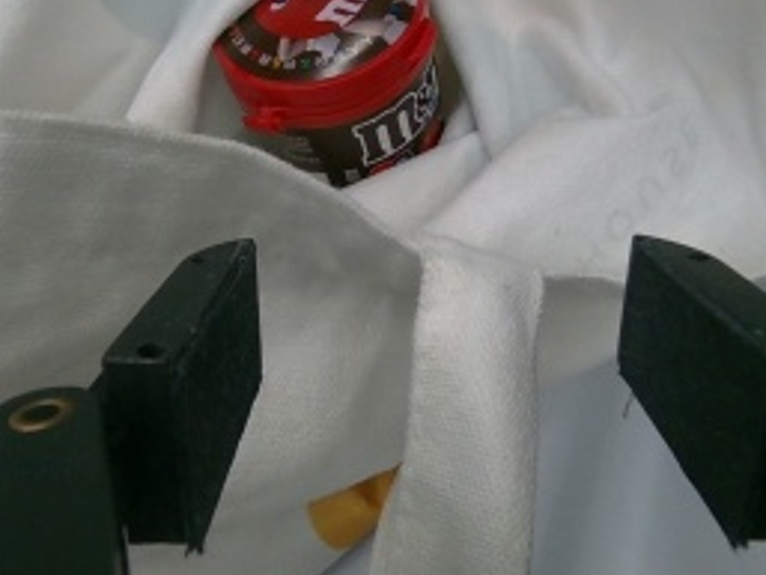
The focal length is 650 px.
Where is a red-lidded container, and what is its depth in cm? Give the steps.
Location: (326, 55)
Opposite edges: (244, 106), (433, 24)
Apparent size = sqrt((433 - 244)**2 + (106 - 24)**2) = 206 px
Actual size ~ 5.8 cm
Distance from the camera = focal length * actual size / apparent size = 650 * 5.8 / 206 = 18.3 cm
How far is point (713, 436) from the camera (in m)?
0.08
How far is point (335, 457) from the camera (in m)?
0.15
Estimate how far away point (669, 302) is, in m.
0.09
